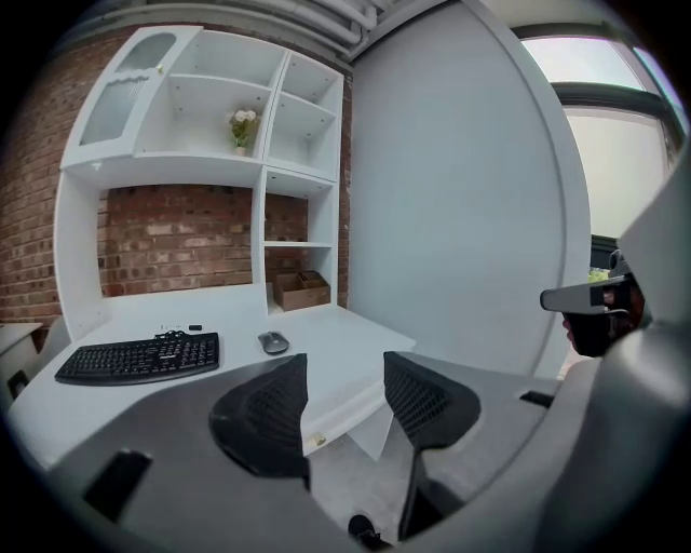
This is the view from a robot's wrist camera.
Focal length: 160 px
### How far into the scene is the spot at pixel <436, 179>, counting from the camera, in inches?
approx. 23.3 inches

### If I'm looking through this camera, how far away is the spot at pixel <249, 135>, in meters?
approx. 0.487 meters

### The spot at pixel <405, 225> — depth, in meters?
approx. 0.744 meters

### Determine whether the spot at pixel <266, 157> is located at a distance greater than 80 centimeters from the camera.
no

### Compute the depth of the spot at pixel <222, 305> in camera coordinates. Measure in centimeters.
approx. 59.3 centimeters

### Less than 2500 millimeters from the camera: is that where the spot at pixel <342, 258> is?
yes

